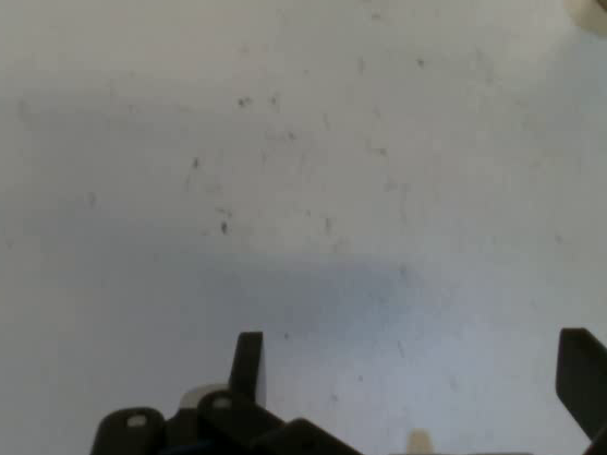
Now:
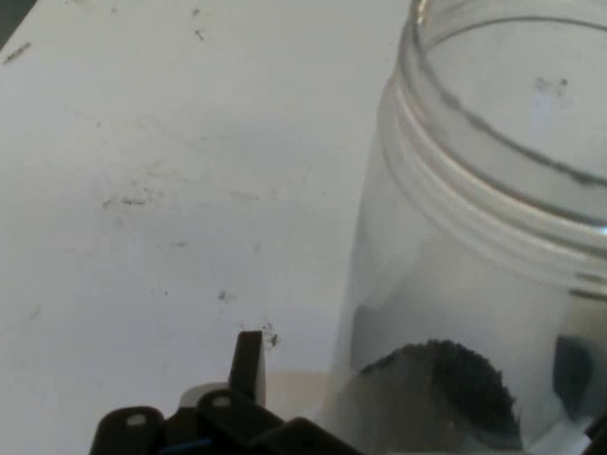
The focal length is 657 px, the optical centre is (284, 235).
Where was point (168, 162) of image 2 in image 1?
out of view
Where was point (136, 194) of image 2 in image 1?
out of view
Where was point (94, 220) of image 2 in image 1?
out of view
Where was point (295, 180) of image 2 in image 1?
out of view
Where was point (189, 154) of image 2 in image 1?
out of view
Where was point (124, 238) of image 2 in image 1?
out of view
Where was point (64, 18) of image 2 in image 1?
out of view
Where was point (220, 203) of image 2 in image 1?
out of view
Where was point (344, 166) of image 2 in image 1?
out of view
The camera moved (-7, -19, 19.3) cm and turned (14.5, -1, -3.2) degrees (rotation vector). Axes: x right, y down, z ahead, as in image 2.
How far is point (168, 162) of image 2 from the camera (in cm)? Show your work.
Same point in image 1: out of view, so can't triangulate
Depth by eye ≈ 32.0 cm
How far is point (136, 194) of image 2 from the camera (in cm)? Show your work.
Same point in image 1: out of view, so can't triangulate
Depth by eye ≈ 30.9 cm
